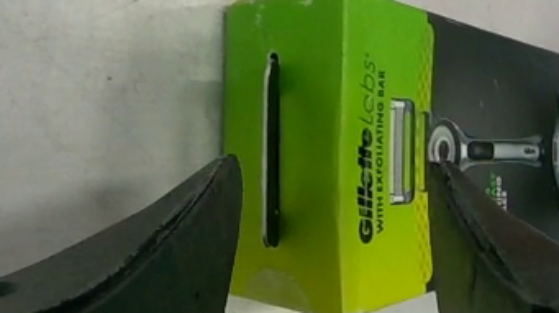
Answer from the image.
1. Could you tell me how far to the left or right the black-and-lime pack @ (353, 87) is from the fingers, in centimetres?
0.3 centimeters to the right
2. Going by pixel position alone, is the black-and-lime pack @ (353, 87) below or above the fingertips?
above
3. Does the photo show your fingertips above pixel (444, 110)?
no
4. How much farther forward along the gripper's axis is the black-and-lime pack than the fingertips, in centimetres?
approx. 3.9 centimeters
